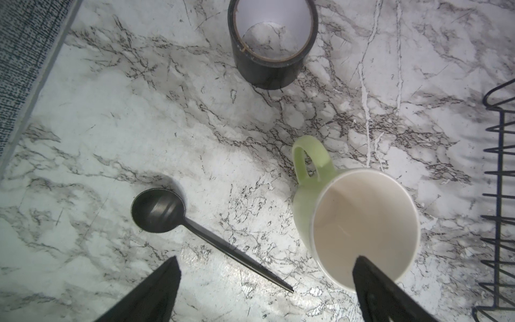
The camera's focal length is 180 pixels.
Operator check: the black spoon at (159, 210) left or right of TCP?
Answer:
left
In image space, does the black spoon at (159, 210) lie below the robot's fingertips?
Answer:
no
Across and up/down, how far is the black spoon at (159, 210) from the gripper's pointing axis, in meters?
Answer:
left 0.113, then down 0.040
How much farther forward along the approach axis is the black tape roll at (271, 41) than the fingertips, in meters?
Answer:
0.213
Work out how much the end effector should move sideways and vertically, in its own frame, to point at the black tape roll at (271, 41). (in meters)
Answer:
right 0.012, then up 0.117
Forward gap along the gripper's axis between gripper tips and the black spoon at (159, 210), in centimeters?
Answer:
9.3
